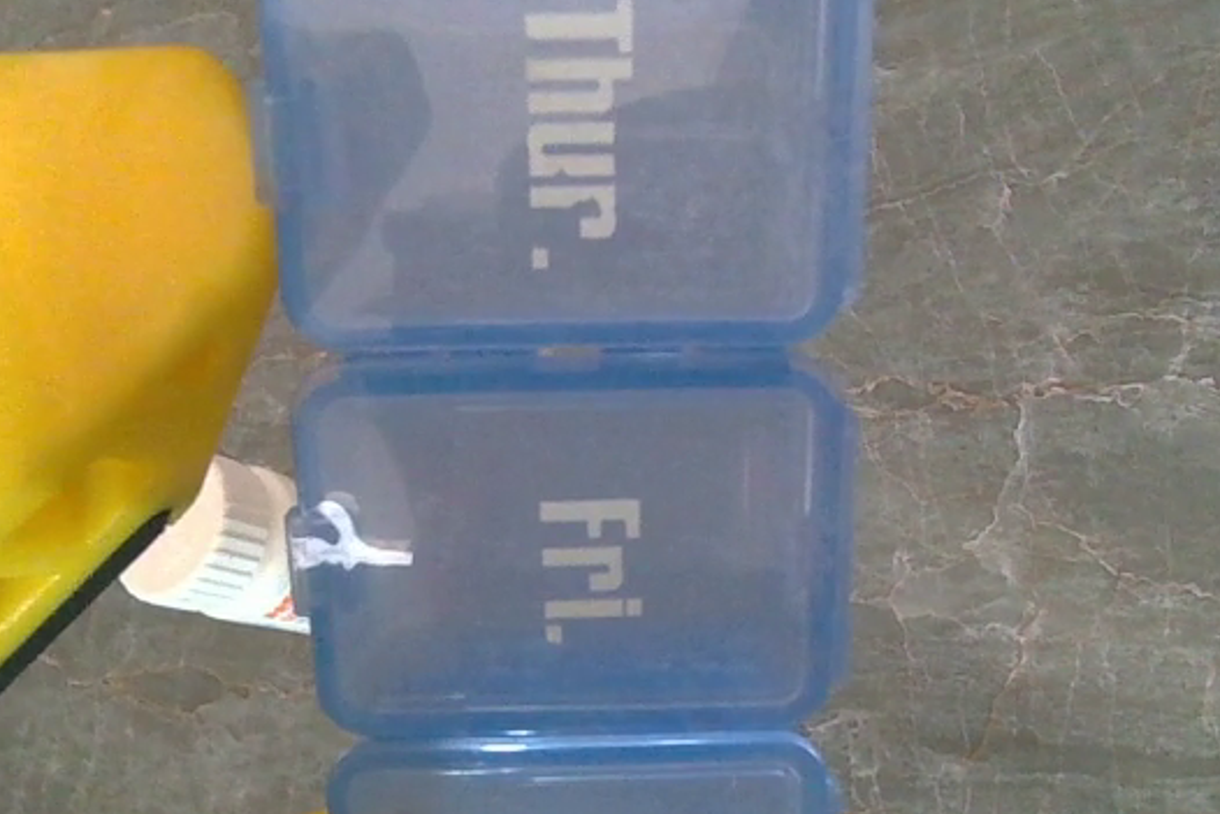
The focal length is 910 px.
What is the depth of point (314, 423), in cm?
6.4
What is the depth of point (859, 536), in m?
0.238
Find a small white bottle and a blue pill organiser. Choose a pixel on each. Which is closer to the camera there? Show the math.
Small white bottle: pixel (219, 567), depth ~ 22.6 cm
Blue pill organiser: pixel (571, 548), depth ~ 6.6 cm
Depths: 6.6 < 22.6
Closer to the camera: blue pill organiser
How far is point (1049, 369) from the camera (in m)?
0.228
